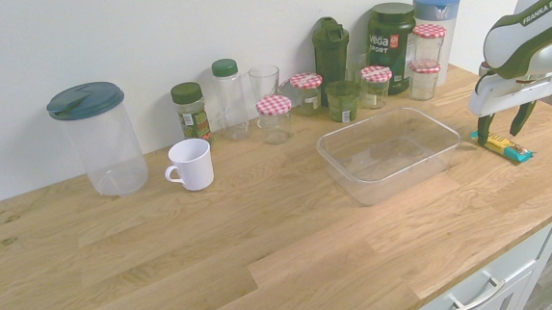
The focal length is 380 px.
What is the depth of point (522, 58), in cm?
55.9
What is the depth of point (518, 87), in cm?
74.3
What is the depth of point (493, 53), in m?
0.597
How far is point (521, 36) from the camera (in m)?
0.546
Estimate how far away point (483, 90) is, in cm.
72.2
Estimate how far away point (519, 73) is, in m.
0.589
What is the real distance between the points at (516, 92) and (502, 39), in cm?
21.4
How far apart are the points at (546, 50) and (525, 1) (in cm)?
13.2
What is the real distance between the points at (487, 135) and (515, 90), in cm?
11.1
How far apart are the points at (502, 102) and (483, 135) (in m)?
0.091
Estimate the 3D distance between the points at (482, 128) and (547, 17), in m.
0.339
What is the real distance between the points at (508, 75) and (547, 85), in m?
0.241
